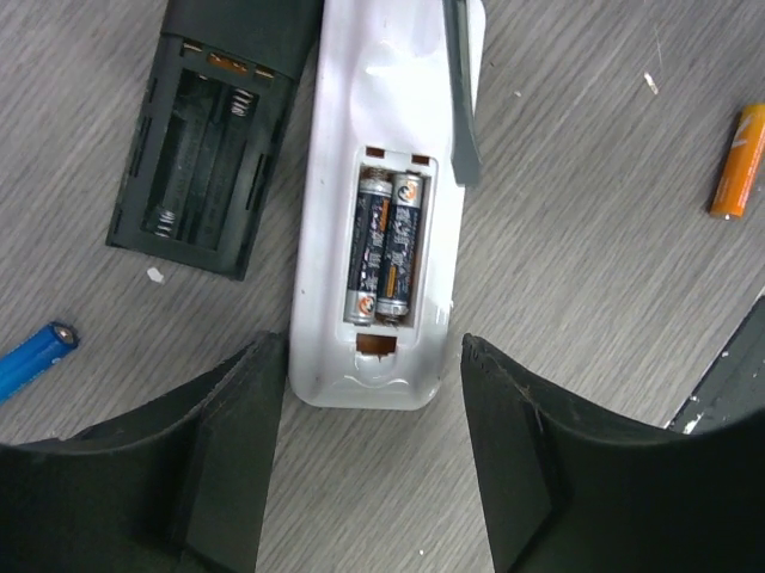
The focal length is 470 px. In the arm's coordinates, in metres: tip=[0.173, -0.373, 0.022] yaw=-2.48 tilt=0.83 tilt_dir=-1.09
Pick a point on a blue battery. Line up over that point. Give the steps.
Blue battery: at (32, 357)
Going straight down, the gripper lands at: (373, 346)
Error right in the image ≈ -0.096 m
Error up in the image ≈ 0.000 m
Image right, in the arm's axes = (cos(yaw), sin(yaw)) = (cos(-2.48), sin(-2.48)) = (-0.789, -0.614)
Image up, in the arm's axes = (-sin(yaw), cos(yaw)) = (0.614, -0.789)
Move = error right * image right + error up * image up = -0.096 * (-0.789, -0.614) + 0.000 * (0.614, -0.789) = (0.076, 0.059) m
Goal = tip + move = (0.173, -0.373) + (0.076, 0.059) = (0.249, -0.314) m
Length of the move = sqrt(0.076^2 + 0.059^2) = 0.096 m
Lined up to begin with (within 0.02 m)? 0.096 >= 0.02, so no
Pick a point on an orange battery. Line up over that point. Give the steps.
Orange battery: at (742, 164)
Going straight down, the gripper lands at: (373, 346)
Error right in the image ≈ 0.142 m
Error up in the image ≈ 0.063 m
Image right, in the arm's axes = (cos(yaw), sin(yaw)) = (cos(-2.48), sin(-2.48)) = (-0.789, -0.614)
Image up, in the arm's axes = (-sin(yaw), cos(yaw)) = (0.614, -0.789)
Move = error right * image right + error up * image up = 0.142 * (-0.789, -0.614) + 0.063 * (0.614, -0.789) = (-0.073, -0.137) m
Goal = tip + move = (0.173, -0.373) + (-0.073, -0.137) = (0.100, -0.510) m
Length of the move = sqrt((-0.073)^2 + (-0.137)^2) = 0.155 m
Lined up to begin with (within 0.02 m)? 0.155 >= 0.02, so no
